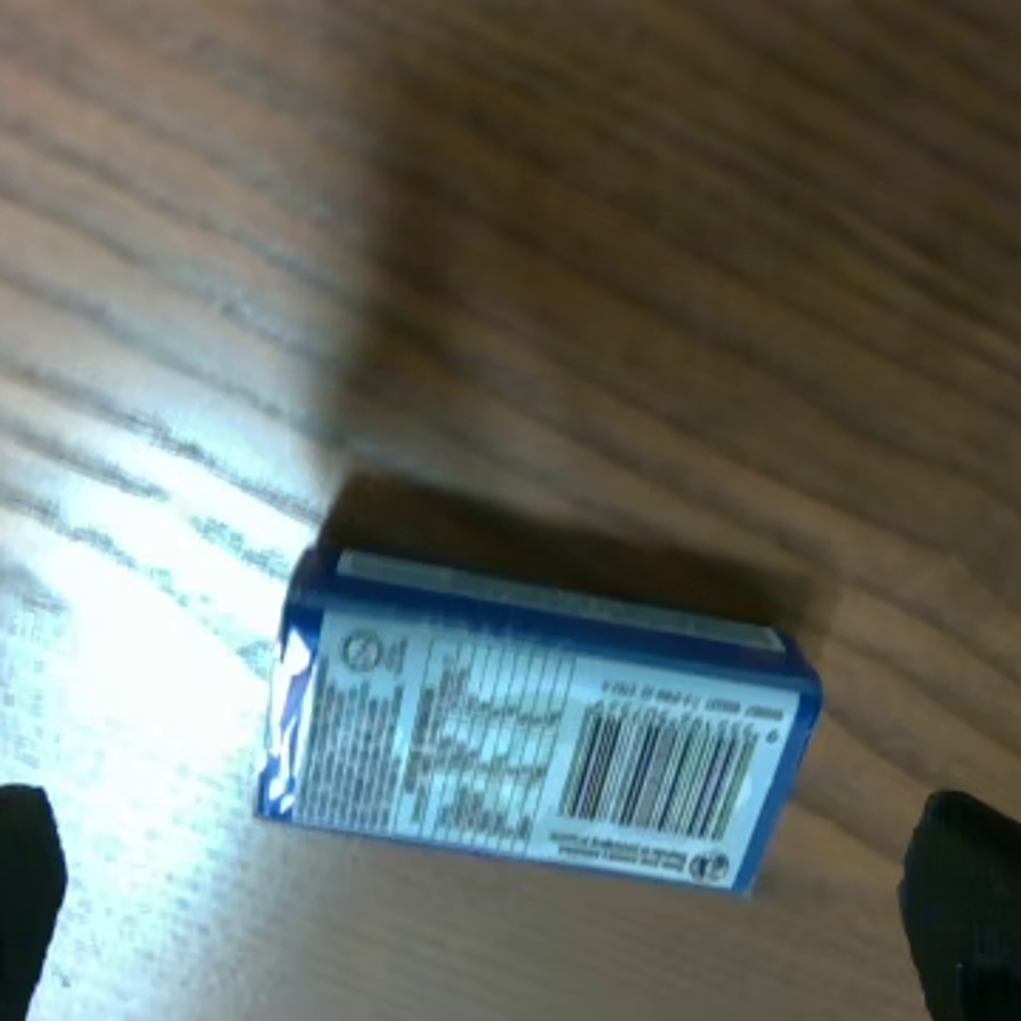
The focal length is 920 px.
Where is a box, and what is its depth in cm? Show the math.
Position in the image: (514, 721)
Opposite edges: (277, 680), (798, 761)
Size in the image = sqrt((798 - 277)**2 + (761 - 680)**2) = 527 px
Real size ~ 7.5 cm
Depth = focal length * real size / size in the image = 920 * 7.5 / 527 = 13.1 cm
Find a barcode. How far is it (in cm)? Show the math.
Position in the image: (659, 764)
Opposite edges: (575, 758), (740, 784)
Size in the image = sqrt((740 - 575)**2 + (784 - 758)**2) = 167 px
Real size ~ 2.4 cm
Depth = focal length * real size / size in the image = 920 * 2.4 / 167 = 13.2 cm
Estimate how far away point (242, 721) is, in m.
0.156
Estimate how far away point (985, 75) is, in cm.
12.2
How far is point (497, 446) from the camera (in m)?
0.140
